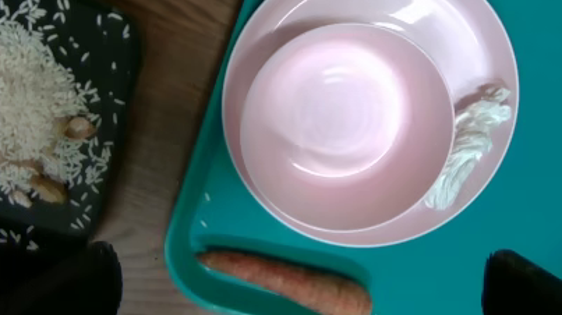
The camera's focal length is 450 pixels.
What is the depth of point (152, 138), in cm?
29.1
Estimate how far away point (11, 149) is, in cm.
27.1
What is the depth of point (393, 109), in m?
0.295
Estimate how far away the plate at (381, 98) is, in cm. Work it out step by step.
Actual span ≈ 18.5 cm
Edge pixels: (223, 98), (518, 98)
Span in the image = 518 − 223 = 295 px
Distance = focal length × actual span ÷ span in the image = 450 × 18.5 ÷ 295 = 28.2 cm
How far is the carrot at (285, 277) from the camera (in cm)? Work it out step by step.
Actual span ≈ 11.1 cm
Edge pixels: (220, 251), (370, 311)
Span in the image = √((370 − 220)² + (311 − 251)²) = 162 px
Distance = focal length × actual span ÷ span in the image = 450 × 11.1 ÷ 162 = 30.8 cm
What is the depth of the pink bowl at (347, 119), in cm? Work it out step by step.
Actual span ≈ 12.8 cm
Edge pixels: (314, 225), (380, 28)
Span in the image = √((380 − 314)² + (225 − 28)²) = 208 px
Distance = focal length × actual span ÷ span in the image = 450 × 12.8 ÷ 208 = 27.7 cm
